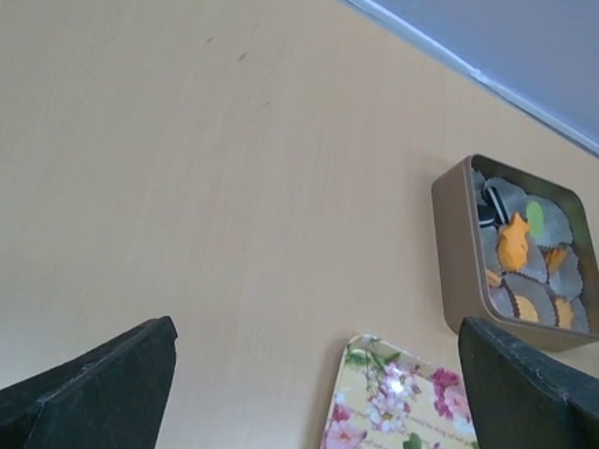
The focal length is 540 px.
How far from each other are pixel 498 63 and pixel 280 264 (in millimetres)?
478

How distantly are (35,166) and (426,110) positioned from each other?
42.7 centimetres

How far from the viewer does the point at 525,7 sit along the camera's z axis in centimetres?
66.1

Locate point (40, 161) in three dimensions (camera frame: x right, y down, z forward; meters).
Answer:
(-0.186, -0.045, 0.403)

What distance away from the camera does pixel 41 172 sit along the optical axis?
0.400 m

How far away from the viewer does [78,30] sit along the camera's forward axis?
0.466 m

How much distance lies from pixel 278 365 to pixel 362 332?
8.8 centimetres

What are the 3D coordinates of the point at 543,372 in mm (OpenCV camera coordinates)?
(45, 27, 95)

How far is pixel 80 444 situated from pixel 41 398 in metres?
0.013

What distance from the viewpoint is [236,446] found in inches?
14.73

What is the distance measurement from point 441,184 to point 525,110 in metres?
0.299

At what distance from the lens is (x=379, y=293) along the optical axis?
49.2 centimetres

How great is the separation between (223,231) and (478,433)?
33.8 cm

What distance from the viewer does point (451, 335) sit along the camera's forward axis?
51.0cm

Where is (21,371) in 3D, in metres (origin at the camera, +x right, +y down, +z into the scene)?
(-0.173, 0.092, 0.338)

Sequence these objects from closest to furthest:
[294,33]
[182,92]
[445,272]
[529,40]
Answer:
[182,92], [445,272], [294,33], [529,40]

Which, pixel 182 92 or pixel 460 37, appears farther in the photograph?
pixel 460 37

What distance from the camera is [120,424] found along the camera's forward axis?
4.46 inches

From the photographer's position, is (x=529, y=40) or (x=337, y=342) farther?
(x=529, y=40)

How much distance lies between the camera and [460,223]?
528mm

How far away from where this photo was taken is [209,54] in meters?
0.521

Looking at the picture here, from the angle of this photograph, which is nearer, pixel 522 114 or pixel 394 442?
pixel 394 442

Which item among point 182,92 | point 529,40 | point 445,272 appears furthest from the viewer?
point 529,40
